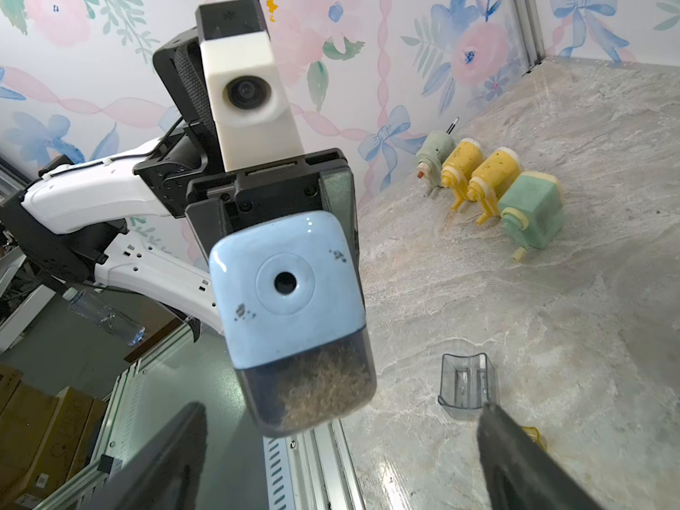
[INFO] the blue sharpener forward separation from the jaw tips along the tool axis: 4.1 centimetres
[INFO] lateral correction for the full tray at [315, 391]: left
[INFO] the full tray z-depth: 12.8 centimetres
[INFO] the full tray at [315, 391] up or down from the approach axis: down
